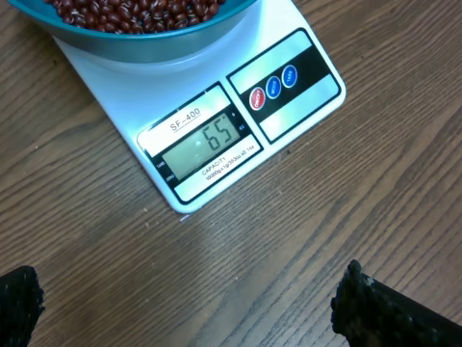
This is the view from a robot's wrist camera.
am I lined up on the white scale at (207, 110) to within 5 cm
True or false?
True
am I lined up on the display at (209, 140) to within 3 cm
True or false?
True
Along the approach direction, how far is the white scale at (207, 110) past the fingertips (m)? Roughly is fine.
Around 0.14 m
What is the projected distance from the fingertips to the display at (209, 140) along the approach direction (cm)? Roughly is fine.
Around 13 cm
